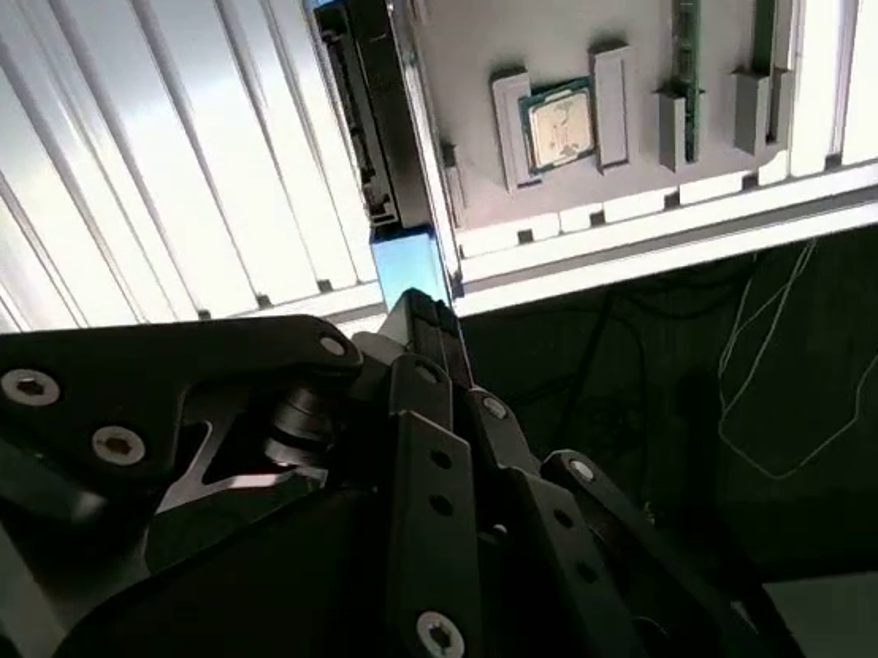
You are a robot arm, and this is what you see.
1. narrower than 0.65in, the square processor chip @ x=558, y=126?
no
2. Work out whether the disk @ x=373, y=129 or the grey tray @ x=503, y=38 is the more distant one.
the grey tray
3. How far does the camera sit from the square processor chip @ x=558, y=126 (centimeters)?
about 30.6cm
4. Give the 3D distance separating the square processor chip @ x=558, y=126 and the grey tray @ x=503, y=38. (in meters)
about 0.049m
